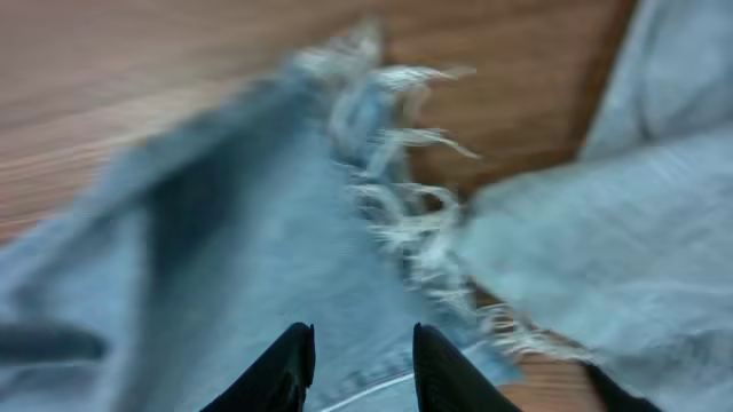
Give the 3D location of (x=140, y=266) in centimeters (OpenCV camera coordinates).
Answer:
(-10.3, 2.8, 17.0)

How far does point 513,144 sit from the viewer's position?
0.125m

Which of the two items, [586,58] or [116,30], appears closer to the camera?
[586,58]

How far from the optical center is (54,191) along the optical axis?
17.5 cm

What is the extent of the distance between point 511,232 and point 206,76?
128 millimetres

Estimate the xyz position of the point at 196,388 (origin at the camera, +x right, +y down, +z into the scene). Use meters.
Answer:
(-0.078, 0.087, 0.174)

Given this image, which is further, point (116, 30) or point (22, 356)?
point (22, 356)

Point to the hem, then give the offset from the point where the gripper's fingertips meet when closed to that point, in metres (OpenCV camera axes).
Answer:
(426,238), offset (0.022, -0.023, 0.035)

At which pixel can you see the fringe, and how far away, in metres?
[394,172], 0.133 metres

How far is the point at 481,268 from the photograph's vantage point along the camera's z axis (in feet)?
0.395

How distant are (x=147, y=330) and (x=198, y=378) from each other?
0.110 ft

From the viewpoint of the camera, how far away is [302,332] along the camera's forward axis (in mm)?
85

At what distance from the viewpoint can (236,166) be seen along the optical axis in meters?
0.150

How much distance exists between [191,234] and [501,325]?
13.1 cm

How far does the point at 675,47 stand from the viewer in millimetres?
103

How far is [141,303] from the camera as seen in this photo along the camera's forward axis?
173 mm

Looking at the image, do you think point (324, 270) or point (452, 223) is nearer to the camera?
point (452, 223)

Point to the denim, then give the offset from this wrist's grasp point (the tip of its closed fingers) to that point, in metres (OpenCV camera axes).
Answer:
(253, 252), offset (-0.045, -0.015, 0.060)

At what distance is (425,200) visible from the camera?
0.433 ft

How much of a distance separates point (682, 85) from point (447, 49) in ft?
0.221
